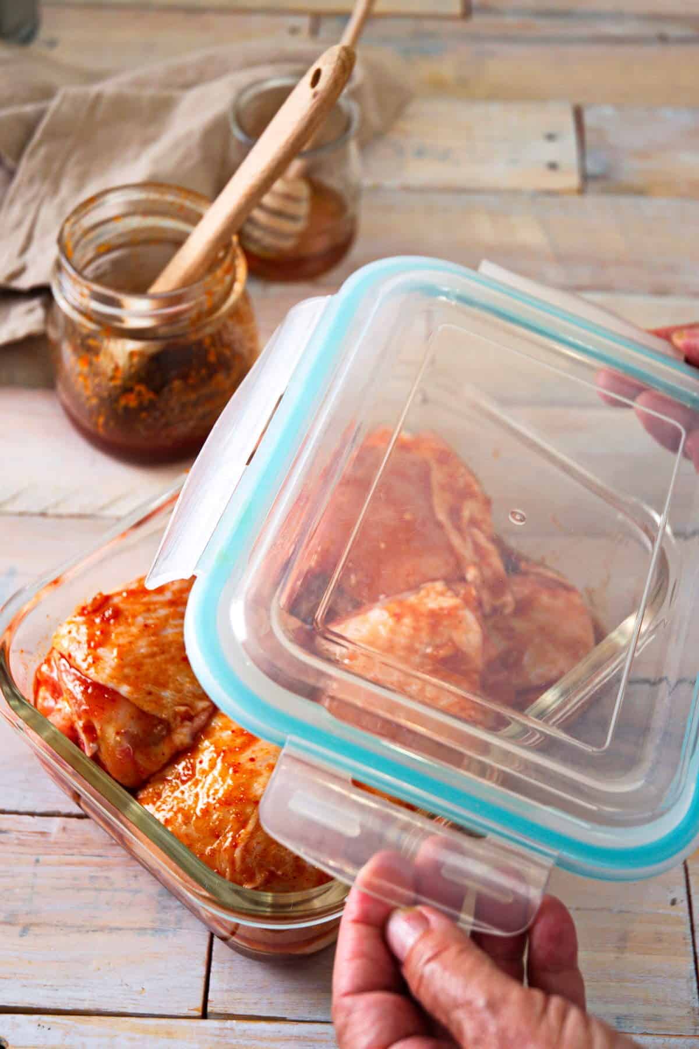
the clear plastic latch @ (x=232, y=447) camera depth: 56.3 cm
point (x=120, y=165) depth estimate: 83.1 cm
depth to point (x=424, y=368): 61.9 cm
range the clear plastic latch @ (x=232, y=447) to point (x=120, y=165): 31.6 cm
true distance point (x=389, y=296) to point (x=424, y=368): 3.3 cm
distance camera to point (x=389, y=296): 59.9 cm
